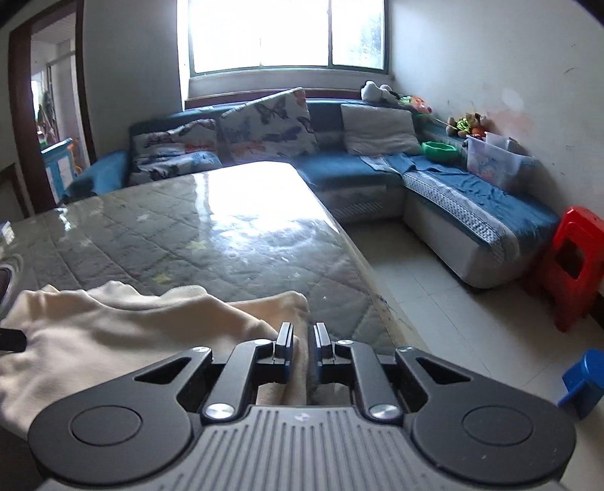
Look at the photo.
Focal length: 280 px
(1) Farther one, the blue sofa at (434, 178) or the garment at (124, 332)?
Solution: The blue sofa
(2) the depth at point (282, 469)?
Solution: 0.04 m
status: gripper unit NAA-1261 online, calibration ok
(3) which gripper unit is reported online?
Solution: NAA-1261
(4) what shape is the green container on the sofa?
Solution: It's round, like a shallow bowl.
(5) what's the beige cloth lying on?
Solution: the table with the shiny quilted-look cover
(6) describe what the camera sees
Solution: A living room with a gripper in the foreground, a beige garment on a shiny covered table, a blue corner sofa with cushions under a window, and a red stool by the right wall.
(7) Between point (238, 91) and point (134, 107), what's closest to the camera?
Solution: Point (134, 107)
